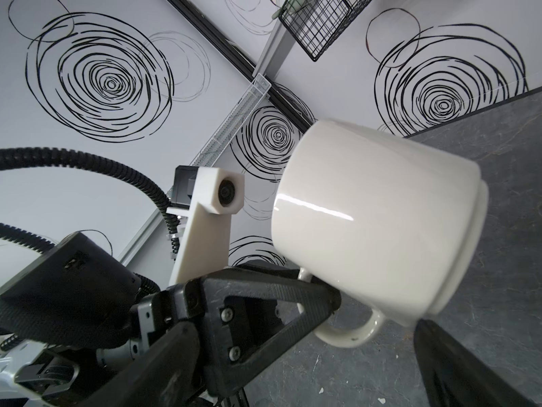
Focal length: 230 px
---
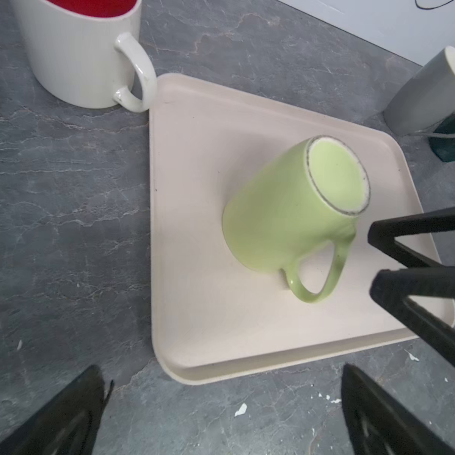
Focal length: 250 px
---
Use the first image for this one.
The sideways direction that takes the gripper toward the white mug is right.
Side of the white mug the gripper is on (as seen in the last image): right
